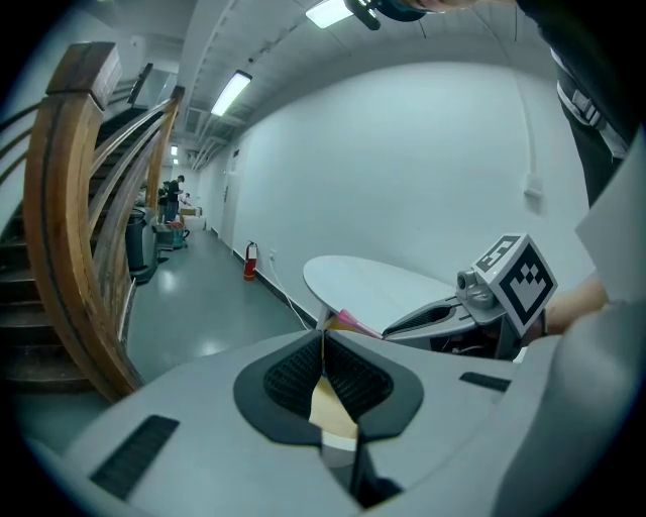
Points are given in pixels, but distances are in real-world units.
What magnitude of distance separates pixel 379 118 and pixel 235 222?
7.899ft

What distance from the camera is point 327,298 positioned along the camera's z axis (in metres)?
0.318

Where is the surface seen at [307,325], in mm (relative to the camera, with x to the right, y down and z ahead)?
(-125, 642, 1283)

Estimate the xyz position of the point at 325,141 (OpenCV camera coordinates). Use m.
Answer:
(0.034, -0.911, 1.086)

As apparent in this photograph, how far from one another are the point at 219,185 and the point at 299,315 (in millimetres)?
3671

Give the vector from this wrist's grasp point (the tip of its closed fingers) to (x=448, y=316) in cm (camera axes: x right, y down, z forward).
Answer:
(13.4, 1.7, 2.5)

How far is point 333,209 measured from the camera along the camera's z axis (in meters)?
1.067

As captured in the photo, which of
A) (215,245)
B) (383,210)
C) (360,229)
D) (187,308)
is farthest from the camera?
(215,245)

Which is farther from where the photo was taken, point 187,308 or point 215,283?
point 215,283

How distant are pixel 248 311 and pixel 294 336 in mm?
1437

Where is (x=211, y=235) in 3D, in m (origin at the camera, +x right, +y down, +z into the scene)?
(-2.682, -0.435, 3.262)

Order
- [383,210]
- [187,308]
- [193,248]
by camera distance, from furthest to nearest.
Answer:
1. [193,248]
2. [187,308]
3. [383,210]

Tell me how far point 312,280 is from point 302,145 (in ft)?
4.596

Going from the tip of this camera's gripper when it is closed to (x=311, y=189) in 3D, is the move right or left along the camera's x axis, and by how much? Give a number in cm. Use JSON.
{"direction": "left", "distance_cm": 9.0}

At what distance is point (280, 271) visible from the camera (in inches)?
59.79

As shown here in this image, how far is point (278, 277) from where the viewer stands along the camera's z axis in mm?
1553

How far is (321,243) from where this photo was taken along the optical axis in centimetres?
115.1

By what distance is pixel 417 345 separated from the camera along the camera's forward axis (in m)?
0.133

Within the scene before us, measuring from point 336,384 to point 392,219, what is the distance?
34.31 inches

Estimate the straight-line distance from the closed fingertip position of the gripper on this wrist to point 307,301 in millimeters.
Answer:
1233

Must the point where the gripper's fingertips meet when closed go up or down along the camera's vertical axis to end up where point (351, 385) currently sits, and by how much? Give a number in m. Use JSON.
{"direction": "down", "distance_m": 0.022}

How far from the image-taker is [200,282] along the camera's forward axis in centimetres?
146.6

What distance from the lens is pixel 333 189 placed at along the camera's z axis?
106.1 cm

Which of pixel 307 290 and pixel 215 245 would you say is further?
pixel 215 245

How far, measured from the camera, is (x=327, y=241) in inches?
43.88

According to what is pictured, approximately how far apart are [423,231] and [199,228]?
16.799 ft

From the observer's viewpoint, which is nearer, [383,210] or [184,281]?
[383,210]
